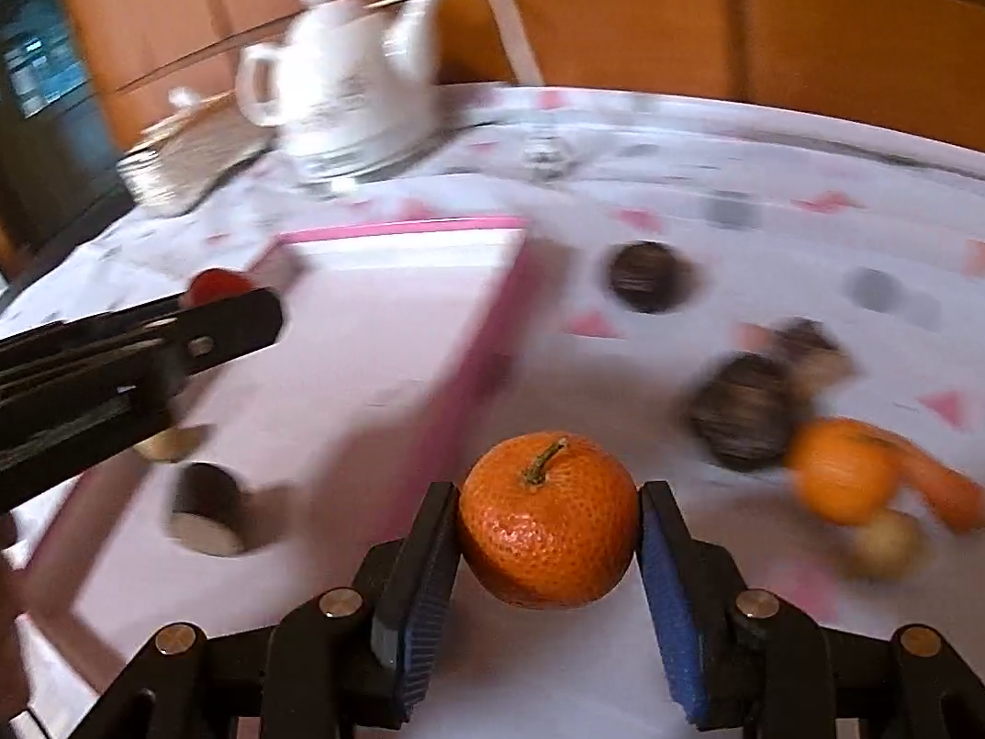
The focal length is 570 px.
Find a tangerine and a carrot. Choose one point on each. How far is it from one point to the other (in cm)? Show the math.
Tangerine: at (549, 516), depth ≈ 10.1 cm
Carrot: at (940, 488), depth ≈ 16.7 cm
Offset in the image plane ≈ 14.7 cm
Depth offset = 16.7 − 10.1 = 6.6 cm
Distance = √(offset in the image plane² + depth offset²) = √(14.7² + 6.6²) = 16.1 cm
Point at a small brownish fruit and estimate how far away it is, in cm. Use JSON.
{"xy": [885, 543], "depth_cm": 15.8}
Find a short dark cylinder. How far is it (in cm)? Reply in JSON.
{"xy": [206, 507], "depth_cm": 18.9}
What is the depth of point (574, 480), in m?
0.11
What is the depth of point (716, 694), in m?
0.06
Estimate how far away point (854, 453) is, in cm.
17.5
